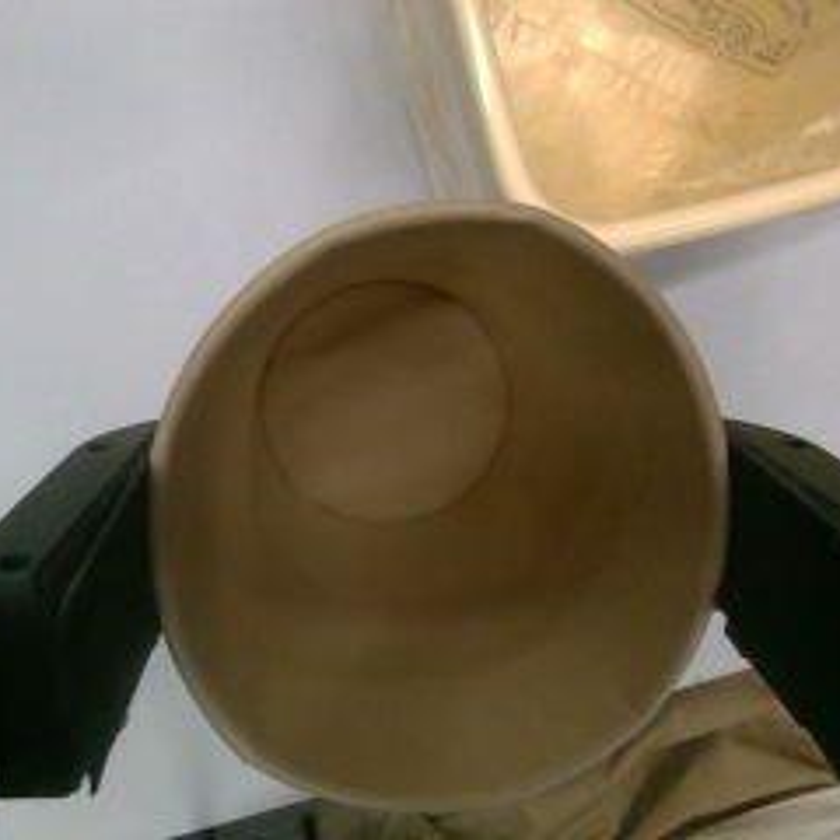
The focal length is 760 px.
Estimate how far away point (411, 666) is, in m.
0.104
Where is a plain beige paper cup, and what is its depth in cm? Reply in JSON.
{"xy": [439, 446], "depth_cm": 16.2}
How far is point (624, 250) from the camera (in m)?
0.191
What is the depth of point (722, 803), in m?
0.462
